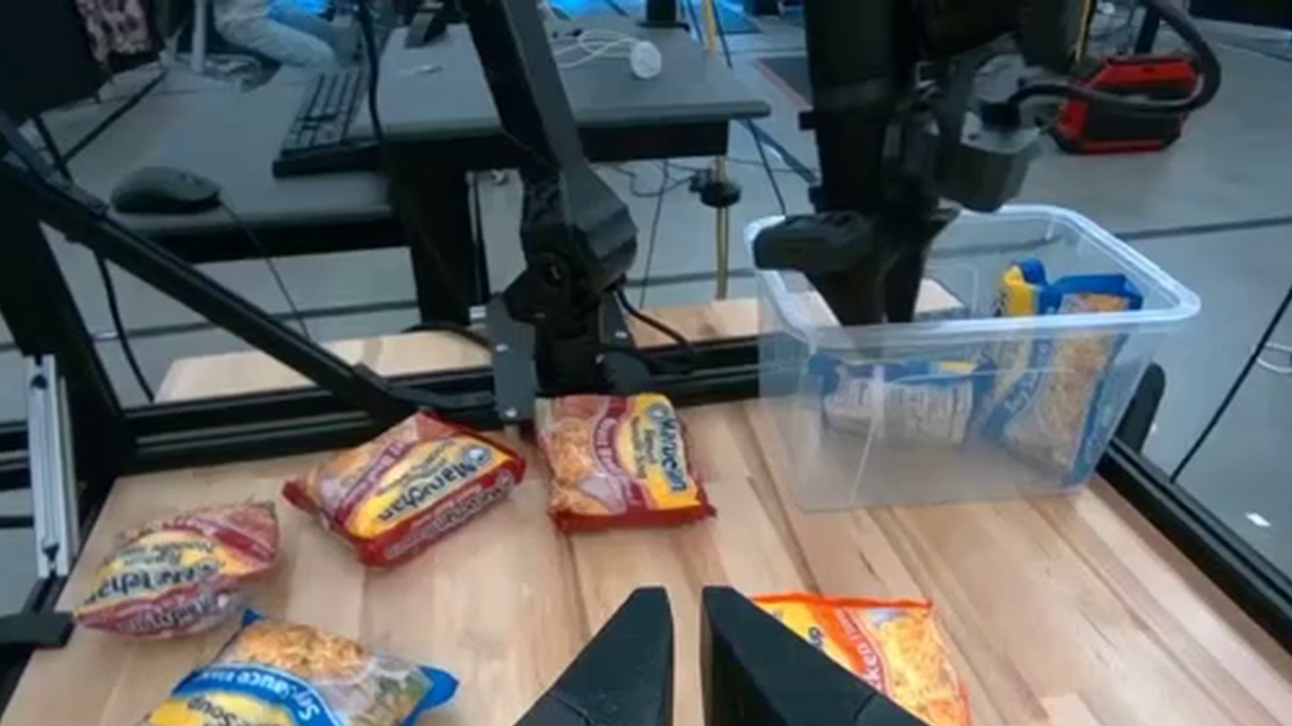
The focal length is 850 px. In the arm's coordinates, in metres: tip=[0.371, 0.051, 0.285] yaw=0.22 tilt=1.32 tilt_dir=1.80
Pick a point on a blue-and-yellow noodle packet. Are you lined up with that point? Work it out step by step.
Blue-and-yellow noodle packet: pixel (287, 719)
Where the gripper would land if lowered vertically: below the picture
Offset right in the picture ~ -0.181 m
Offset up in the picture ~ 0.189 m
Picture right, in the arm's axes = (cos(yaw), sin(yaw)) = (cos(0.22), sin(0.22)) = (0.976, 0.218)
Picture up, in the arm's axes = (-sin(yaw), cos(yaw)) = (-0.218, 0.976)
Move = offset right * picture right + offset up * picture up = -0.181 * (0.976, 0.218) + 0.189 * (-0.218, 0.976) = (-0.218, 0.145) m
Target = tip + move = (0.371, 0.051) + (-0.218, 0.145) = (0.153, 0.196) m
Distance to move = sqrt((-0.218)**2 + 0.145**2) = 0.262 m
Lined up (within 0.02 m)? 0.262 >= 0.02, so no
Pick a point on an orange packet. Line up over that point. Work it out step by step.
Orange packet: pixel (874, 636)
Where the gripper would land if lowered vertically: below the picture
Offset right in the picture ~ 0.119 m
Offset up in the picture ~ 0.244 m
Picture right, in the arm's axes = (cos(yaw), sin(yaw)) = (cos(0.22), sin(0.22)) = (0.976, 0.218)
Picture up, in the arm's axes = (-sin(yaw), cos(yaw)) = (-0.218, 0.976)
Move = offset right * picture right + offset up * picture up = 0.119 * (0.976, 0.218) + 0.244 * (-0.218, 0.976) = (0.063, 0.264) m
Target = tip + move = (0.371, 0.051) + (0.063, 0.264) = (0.434, 0.315) m
Distance to move = sqrt(0.063**2 + 0.264**2) = 0.271 m
Lined up to begin with (within 0.02 m)? 0.271 >= 0.02, so no
